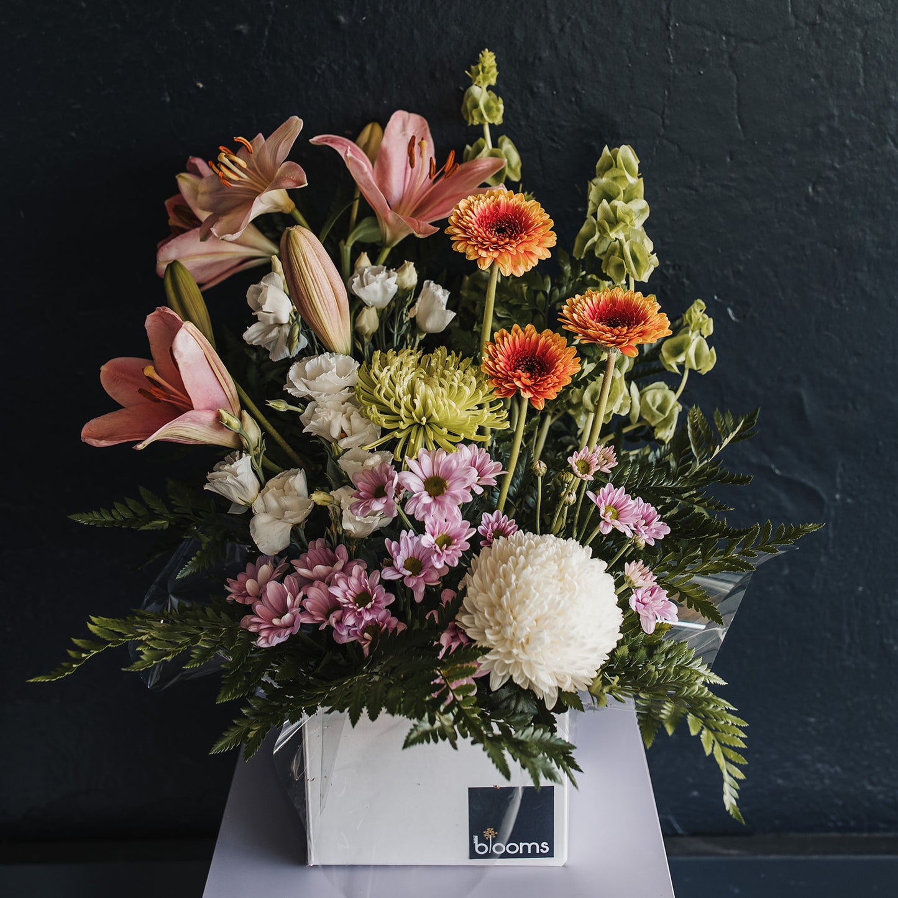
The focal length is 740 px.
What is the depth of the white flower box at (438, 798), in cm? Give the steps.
Edge pixels: (284, 785), (567, 785)
Actual size ~ 29.5 cm
Size in pixels = 567 - 284 = 283 px
Distance = focal length * actual size / size in pixels = 740 * 29.5 / 283 = 77.1 cm
